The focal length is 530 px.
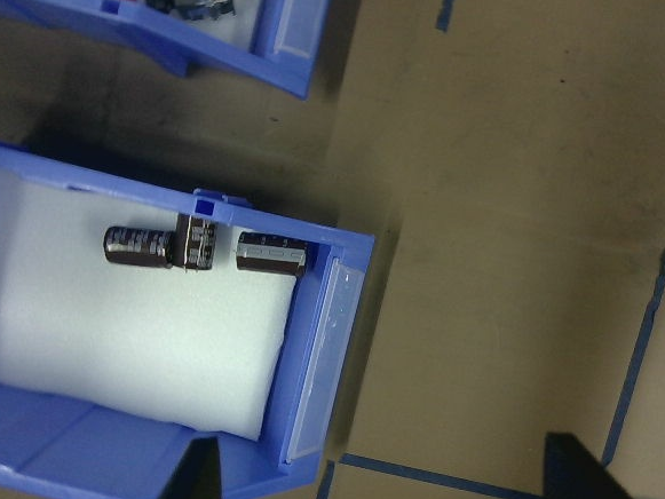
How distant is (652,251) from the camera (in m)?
0.446

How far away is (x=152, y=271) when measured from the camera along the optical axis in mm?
421

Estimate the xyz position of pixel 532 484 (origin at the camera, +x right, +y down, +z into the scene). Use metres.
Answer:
(0.178, 0.209, 0.464)

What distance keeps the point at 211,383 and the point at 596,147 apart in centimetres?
37.4

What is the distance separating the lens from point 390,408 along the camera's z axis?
459 millimetres

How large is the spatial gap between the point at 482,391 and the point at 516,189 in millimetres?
177

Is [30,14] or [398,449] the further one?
[398,449]

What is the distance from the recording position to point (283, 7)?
14.10 inches

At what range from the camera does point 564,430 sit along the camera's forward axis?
460 mm

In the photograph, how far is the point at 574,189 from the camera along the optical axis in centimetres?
44.2

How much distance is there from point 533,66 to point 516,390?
27.5cm

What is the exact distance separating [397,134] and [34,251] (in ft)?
0.999

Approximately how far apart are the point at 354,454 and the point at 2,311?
0.313 metres

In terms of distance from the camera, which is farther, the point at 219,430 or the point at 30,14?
the point at 219,430

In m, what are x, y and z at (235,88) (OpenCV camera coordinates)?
(-0.080, -0.132, 0.438)

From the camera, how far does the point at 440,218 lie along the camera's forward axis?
44.5 centimetres

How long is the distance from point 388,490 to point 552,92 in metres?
0.370

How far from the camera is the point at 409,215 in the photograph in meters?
0.446

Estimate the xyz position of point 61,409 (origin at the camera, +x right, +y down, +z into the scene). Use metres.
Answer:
(-0.210, 0.124, 0.412)

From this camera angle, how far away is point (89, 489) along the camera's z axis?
1.074 feet

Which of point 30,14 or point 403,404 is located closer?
point 30,14
